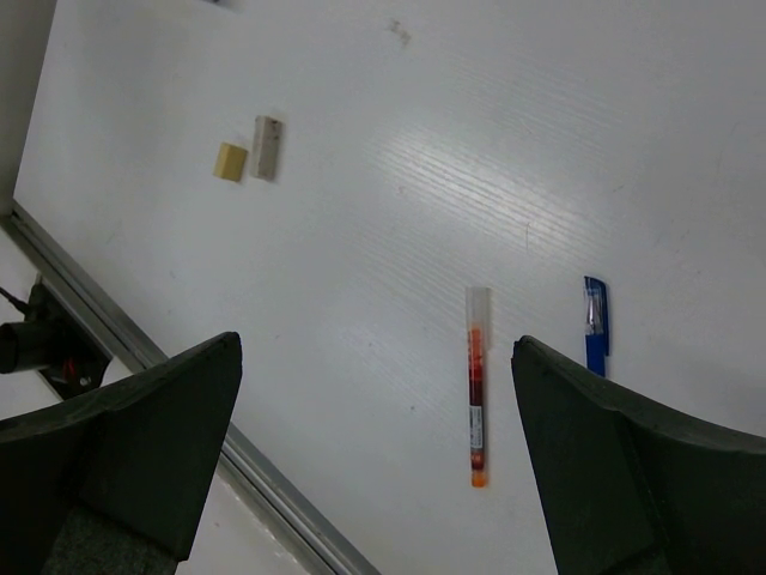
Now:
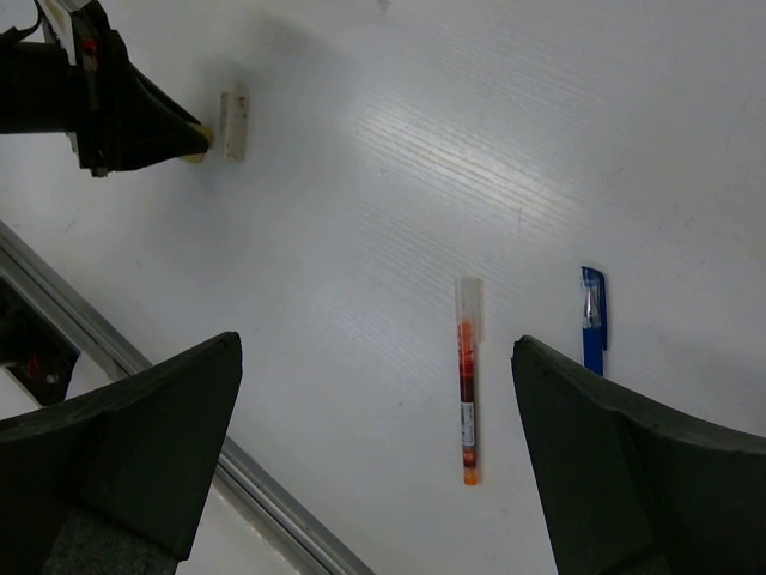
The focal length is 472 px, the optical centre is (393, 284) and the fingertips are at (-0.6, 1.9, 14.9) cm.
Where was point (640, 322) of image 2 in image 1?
[641, 330]
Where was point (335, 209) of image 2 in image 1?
[356, 223]
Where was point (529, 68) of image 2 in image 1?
[537, 95]
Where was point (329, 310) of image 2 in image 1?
[348, 318]
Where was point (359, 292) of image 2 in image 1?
[376, 301]
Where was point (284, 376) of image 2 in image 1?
[302, 382]
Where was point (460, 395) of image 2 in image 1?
[468, 399]
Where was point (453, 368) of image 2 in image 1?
[462, 373]
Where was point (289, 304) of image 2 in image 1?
[309, 312]
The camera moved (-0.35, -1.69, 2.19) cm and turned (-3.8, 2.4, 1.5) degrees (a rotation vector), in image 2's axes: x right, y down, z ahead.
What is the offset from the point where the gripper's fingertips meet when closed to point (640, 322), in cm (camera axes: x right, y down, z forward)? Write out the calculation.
Match in image 1: (641, 330)
Lens distortion: small
Corrected for the turn = (641, 330) rotated by (3.8, -2.4, -1.5) degrees = (616, 292)
Shift in y = 292 - 322 = -30 px
Pixels from centre = 292 - 284 = 8 px
Depth = (focal length * move down - pixels from centre * move ahead) / shift = (472 * (-1.69) - 8 * 2.19) / (-30) = (-797.68 - 17.52) / (-30) = -815.2 / (-30) = 27.2 cm
Right of the camera ≈ 14.4 cm
Down from the camera ≈ 2.3 cm
From the fingertips = (right, down, depth) - fingertips = (14.4, 2.3, 27.2) - (-0.6, 1.9, 14.9) = (15.0, 0.4, 12.3) cm
Would the fingertips close on that exact spot? no
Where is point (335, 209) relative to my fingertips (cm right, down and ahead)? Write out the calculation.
Match in image 1: (356, 223)
Lens distortion: small
Corrected for the turn = (356, 223) rotated by (3.8, -2.4, -1.5) degrees = (333, 192)
Shift in y = 192 - 209 = -17 px
Pixels from centre = 192 - 284 = -92 px
Depth = (focal length * move down - pixels from centre * move ahead) / shift = (472 * (-1.69) - (-92) * 2.19) / (-17) = (-797.68 - (-201.48)) / (-17) = -596.2 / (-17) = 35.1 cm
Right of the camera = (x - centre x) * depth / focal length = (335 - 393) * 35.1 / 472 = -4.3 cm
Down from the camera = (y - centre y) * depth / focal length = (209 - 284) * 35.1 / 472 = -5.6 cm
From the fingertips = (right, down, depth) - fingertips = (-4.3, -5.6, 35.1) - (-0.6, 1.9, 14.9) = (-3.7, -7.5, 20.2) cm
Would the fingertips close on that exact spot? no
